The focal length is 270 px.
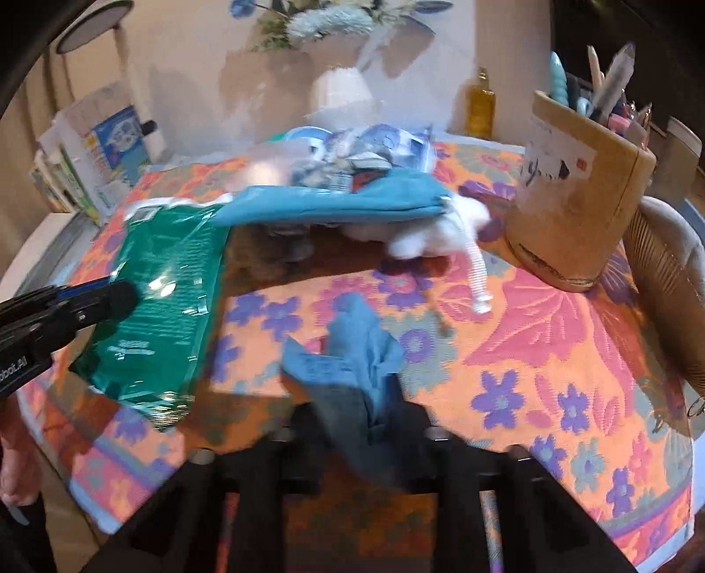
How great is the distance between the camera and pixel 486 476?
0.199ft

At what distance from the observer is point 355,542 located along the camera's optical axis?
0.281 feet

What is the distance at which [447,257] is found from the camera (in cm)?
17.8

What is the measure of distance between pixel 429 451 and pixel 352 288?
0.377 feet

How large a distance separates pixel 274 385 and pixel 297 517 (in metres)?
0.069

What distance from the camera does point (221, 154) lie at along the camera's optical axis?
0.400m

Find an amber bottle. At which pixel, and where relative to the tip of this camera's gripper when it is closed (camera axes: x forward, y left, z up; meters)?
[480, 106], offset (0.172, -0.195, 0.360)

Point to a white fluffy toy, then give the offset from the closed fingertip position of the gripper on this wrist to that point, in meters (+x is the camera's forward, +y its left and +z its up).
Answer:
[432,234], offset (0.015, -0.042, 0.080)

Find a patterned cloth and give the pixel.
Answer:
[366, 150]

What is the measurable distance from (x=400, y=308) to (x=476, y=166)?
228mm

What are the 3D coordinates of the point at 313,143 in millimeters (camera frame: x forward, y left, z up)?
(294, 54, 214)

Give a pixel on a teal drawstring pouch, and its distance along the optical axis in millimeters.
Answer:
(335, 203), 126 millimeters

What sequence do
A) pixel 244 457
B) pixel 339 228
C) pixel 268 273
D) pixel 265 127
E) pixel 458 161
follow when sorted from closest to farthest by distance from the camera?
1. pixel 244 457
2. pixel 268 273
3. pixel 339 228
4. pixel 458 161
5. pixel 265 127

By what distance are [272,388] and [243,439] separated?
0.032m

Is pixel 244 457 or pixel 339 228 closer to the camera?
pixel 244 457

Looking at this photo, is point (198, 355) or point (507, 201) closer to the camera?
point (198, 355)

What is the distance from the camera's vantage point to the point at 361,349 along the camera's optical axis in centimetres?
12.1

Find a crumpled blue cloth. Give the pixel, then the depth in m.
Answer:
(353, 353), 0.119 m

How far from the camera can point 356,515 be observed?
94 millimetres

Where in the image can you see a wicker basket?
(661, 273)

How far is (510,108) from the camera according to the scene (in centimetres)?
30.6

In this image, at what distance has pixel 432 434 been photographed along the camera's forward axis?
0.078 m

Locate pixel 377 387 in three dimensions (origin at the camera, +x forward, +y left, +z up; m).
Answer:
(0.109, -0.009, -0.031)
